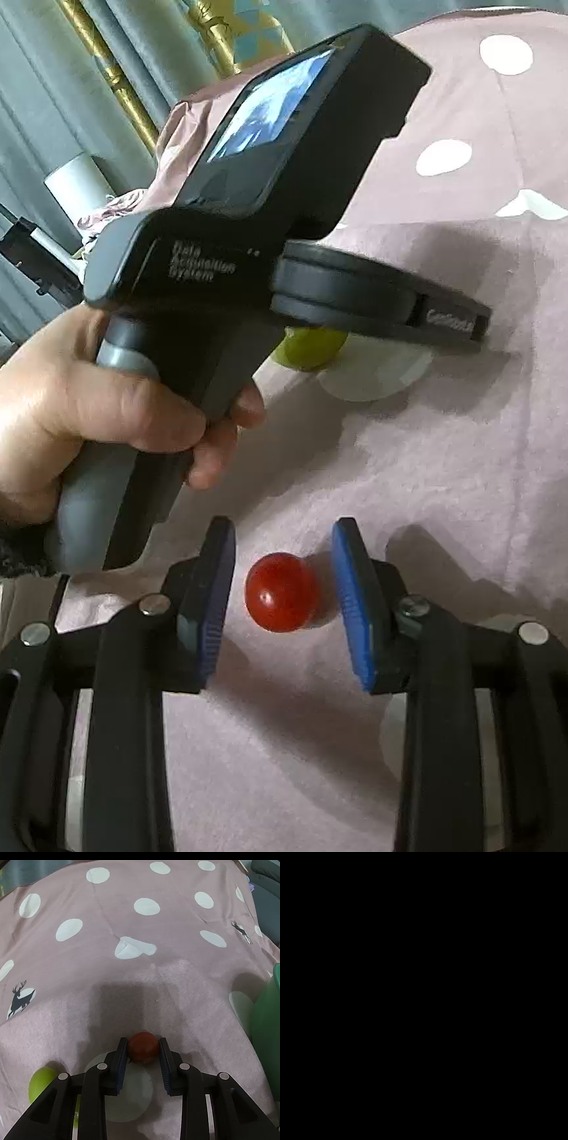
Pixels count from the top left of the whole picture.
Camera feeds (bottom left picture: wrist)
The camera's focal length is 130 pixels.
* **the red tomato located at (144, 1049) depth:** 101 millimetres
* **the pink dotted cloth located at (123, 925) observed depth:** 248 millimetres
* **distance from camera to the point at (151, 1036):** 110 millimetres
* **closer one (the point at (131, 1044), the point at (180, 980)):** The point at (131, 1044)
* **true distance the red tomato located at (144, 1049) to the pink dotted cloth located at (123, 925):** 251 millimetres
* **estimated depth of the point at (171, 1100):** 93 millimetres
